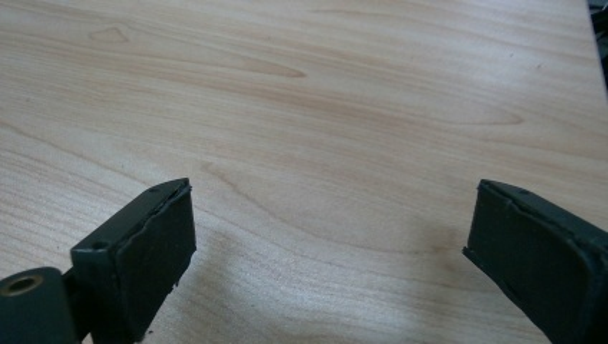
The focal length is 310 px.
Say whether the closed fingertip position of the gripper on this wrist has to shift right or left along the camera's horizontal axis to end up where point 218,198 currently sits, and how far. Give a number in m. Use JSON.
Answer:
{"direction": "left", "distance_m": 0.041}

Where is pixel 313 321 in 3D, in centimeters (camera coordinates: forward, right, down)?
(9.9, 0.3, 4.8)

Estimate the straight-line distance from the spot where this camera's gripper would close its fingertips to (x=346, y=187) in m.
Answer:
0.012

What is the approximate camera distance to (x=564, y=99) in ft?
0.468

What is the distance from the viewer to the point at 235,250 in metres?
0.110

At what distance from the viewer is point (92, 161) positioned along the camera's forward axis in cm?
12.5

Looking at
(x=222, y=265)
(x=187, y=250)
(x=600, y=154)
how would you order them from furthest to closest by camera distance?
(x=600, y=154) → (x=222, y=265) → (x=187, y=250)

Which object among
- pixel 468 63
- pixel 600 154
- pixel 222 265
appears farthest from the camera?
pixel 468 63

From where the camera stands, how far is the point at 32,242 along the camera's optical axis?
0.110m

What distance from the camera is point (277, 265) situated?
0.353 ft

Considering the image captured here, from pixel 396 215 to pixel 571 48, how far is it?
135 mm

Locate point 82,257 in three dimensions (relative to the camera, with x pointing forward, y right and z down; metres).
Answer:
(0.056, -0.040, 0.016)

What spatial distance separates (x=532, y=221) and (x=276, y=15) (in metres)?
0.153

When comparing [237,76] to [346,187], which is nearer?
[346,187]

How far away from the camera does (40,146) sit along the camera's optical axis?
0.128 metres

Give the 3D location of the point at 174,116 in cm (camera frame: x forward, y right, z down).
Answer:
(13.6, -5.7, -2.4)

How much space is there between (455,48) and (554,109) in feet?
0.175

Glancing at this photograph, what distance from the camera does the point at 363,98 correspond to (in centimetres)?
14.2

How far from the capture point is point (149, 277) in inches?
2.65

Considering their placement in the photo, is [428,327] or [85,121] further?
[85,121]

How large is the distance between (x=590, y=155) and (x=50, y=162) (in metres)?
0.222

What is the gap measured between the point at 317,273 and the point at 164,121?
0.299 feet

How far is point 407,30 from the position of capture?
0.162m

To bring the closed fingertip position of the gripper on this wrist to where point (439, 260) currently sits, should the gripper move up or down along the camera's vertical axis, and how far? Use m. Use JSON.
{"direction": "down", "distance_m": 0.025}

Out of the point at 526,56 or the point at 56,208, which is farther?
the point at 526,56

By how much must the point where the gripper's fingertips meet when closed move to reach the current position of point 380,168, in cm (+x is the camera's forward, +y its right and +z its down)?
(1.3, 2.2, -0.8)
